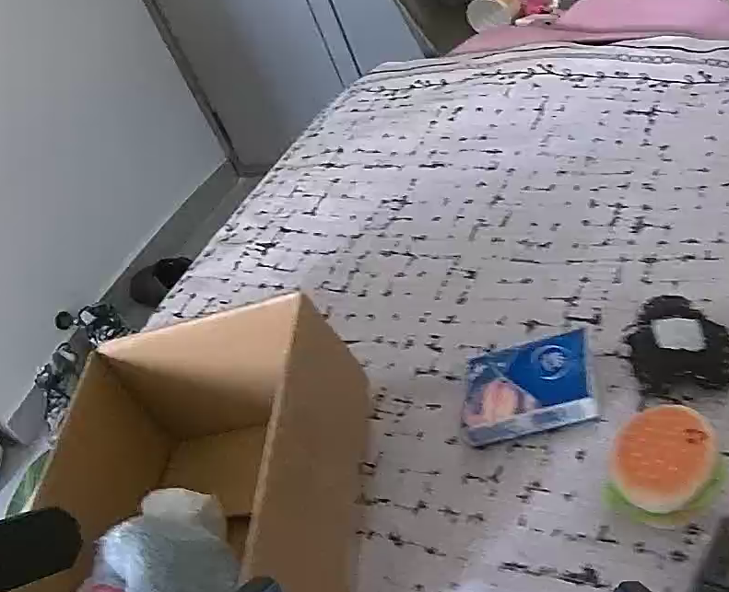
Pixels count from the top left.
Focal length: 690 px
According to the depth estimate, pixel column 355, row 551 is 33.6 centimetres from the camera.
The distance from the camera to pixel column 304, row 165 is 67.0 centimetres.
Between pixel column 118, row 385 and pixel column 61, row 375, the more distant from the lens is pixel column 61, row 375.
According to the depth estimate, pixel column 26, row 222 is 140.2 centimetres from the camera.
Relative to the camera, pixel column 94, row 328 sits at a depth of 139.0 centimetres.
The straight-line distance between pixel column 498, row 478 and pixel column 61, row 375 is 122.7 centimetres.
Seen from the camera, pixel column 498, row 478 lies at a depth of 33.5 centimetres.
